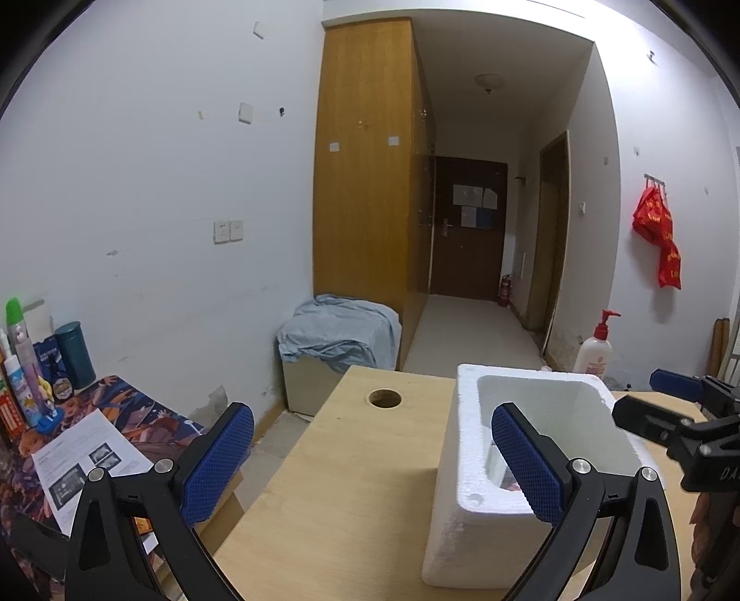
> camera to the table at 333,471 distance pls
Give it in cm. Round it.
I'd estimate 34 centimeters.
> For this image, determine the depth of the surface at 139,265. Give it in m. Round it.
Depth: 0.61 meters.
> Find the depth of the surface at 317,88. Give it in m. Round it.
Approximately 1.34 meters.
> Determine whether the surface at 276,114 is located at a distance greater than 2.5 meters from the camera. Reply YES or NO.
NO
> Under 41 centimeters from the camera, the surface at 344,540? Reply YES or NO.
YES
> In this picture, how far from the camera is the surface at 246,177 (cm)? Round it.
101 centimeters from the camera.
